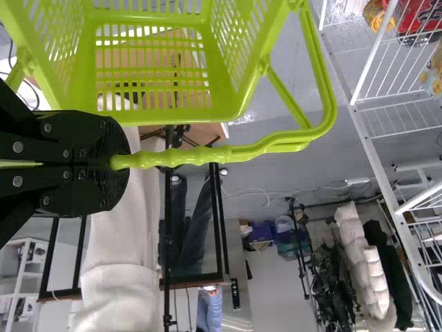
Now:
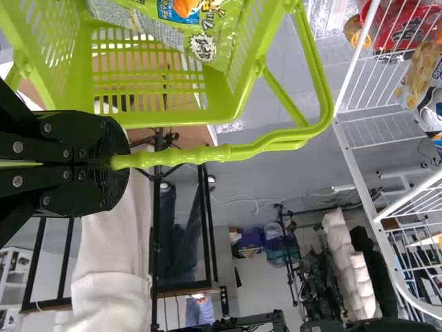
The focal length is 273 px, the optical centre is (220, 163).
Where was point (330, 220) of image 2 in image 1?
[343, 213]
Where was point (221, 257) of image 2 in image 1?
[232, 250]
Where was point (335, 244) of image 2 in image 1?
[348, 238]
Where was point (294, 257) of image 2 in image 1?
[305, 251]
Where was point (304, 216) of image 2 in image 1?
[316, 210]
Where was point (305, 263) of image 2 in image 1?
[317, 257]
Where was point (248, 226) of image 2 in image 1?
[259, 219]
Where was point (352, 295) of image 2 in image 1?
[365, 290]
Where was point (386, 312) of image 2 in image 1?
[400, 306]
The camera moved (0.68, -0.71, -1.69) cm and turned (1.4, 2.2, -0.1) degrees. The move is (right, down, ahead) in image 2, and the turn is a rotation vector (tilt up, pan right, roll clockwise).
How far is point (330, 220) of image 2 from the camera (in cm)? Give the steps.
Same point in image 1: (343, 213)
Lens distortion: small
Corrected for the turn = (343, 213) rotated by (-1.4, -2.2, 0.1) degrees = (331, 219)
Disparity in x = 331 - 330 = 1 px, too small to triangulate
Depth ≈ 282.5 cm
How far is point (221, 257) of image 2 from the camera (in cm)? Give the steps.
Same point in image 1: (232, 250)
Lens distortion: small
Corrected for the turn = (232, 250) rotated by (-1.4, -2.2, 0.1) degrees = (221, 257)
Disparity in x = 221 - 221 = 0 px, too small to triangulate
Depth ≈ 329.6 cm
